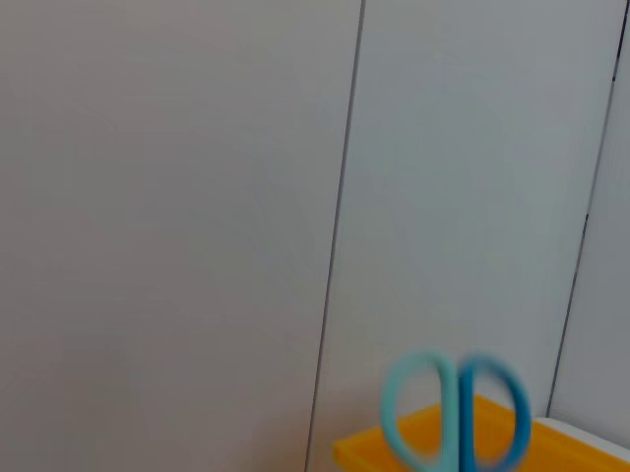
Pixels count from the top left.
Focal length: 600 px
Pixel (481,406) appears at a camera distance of 41.7 cm.
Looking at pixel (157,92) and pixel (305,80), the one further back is pixel (305,80).
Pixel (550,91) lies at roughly 55.8 cm from the camera.
